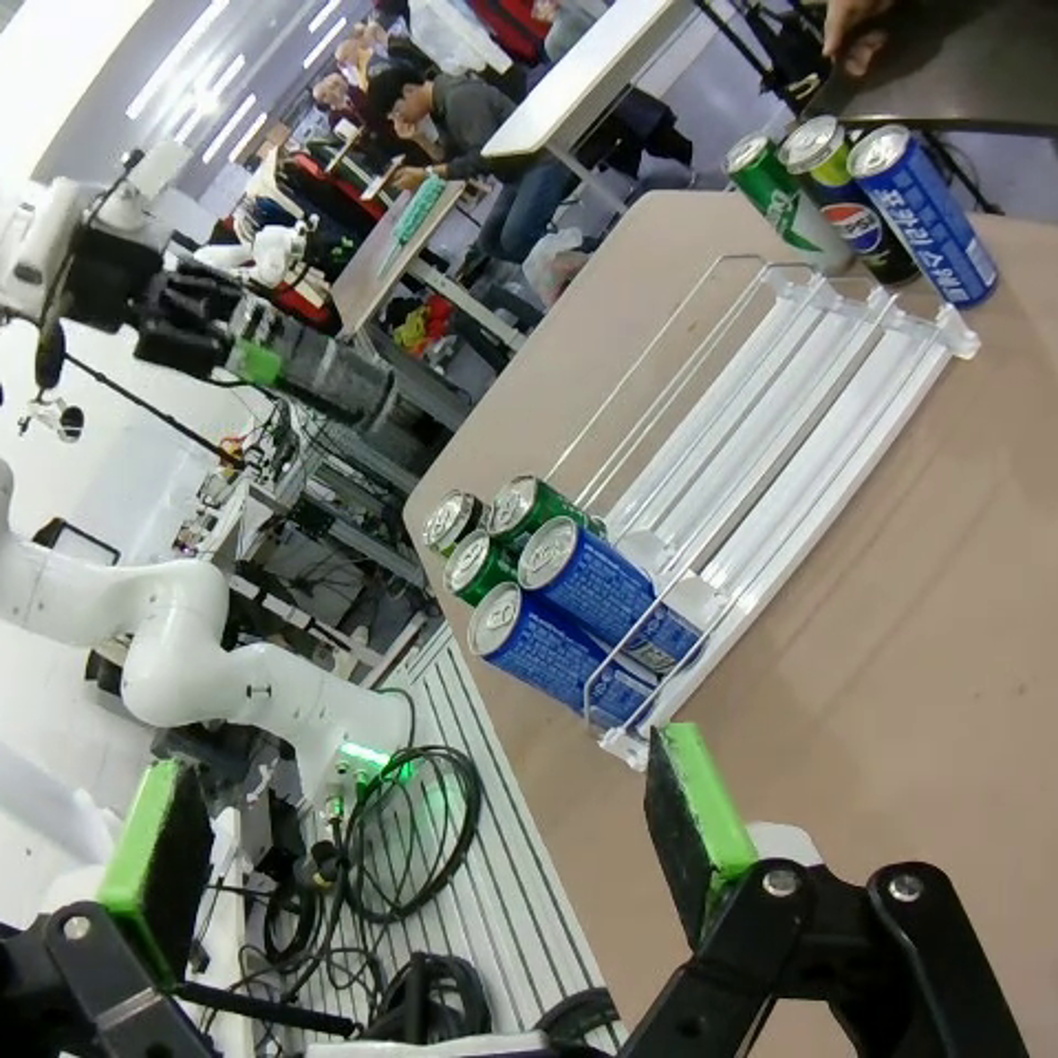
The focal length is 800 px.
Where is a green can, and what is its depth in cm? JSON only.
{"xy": [774, 192], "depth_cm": 56.8}
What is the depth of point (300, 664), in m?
1.035
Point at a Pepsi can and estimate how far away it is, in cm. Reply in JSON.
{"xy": [574, 571], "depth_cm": 47.0}
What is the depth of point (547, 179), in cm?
283.4
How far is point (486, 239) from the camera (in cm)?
315.0
